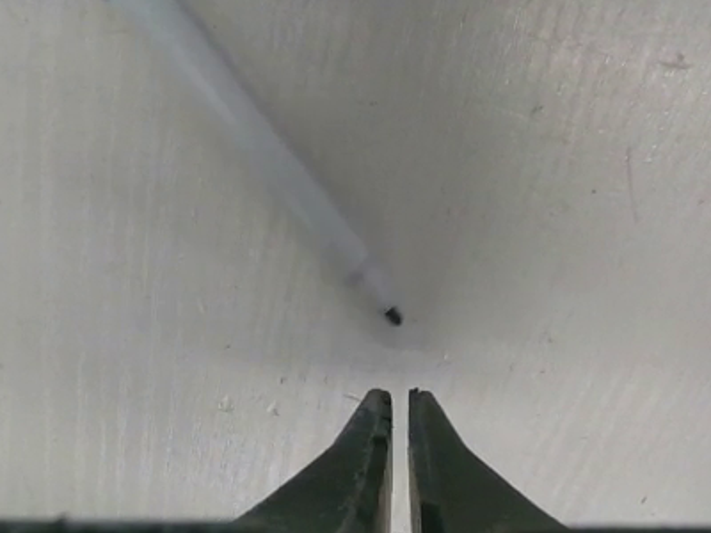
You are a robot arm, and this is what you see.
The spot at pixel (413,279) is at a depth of 0.152 meters.
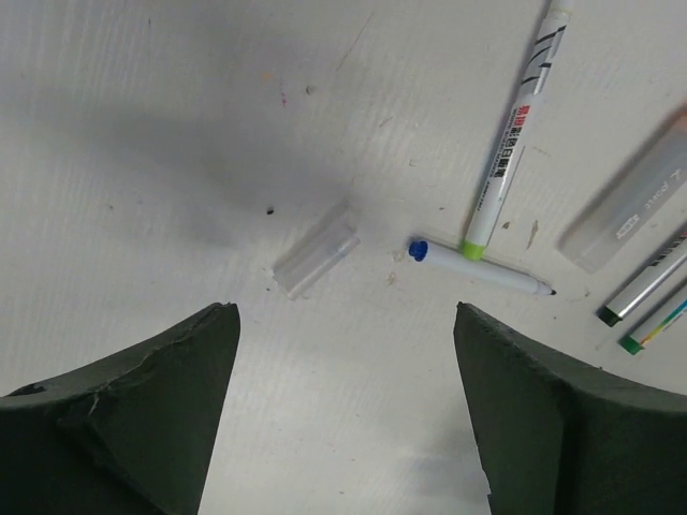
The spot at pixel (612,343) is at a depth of 0.250 meters.
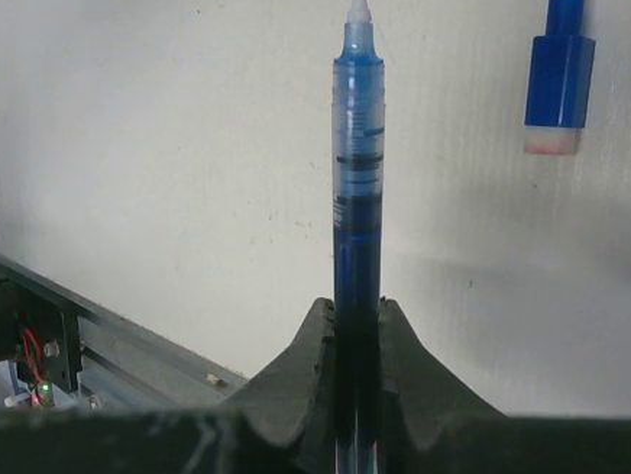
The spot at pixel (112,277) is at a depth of 0.359 meters.
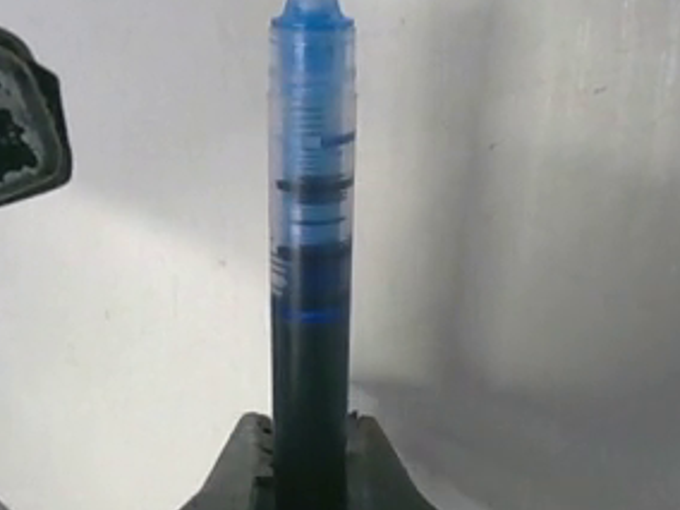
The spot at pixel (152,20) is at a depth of 0.179 meters.
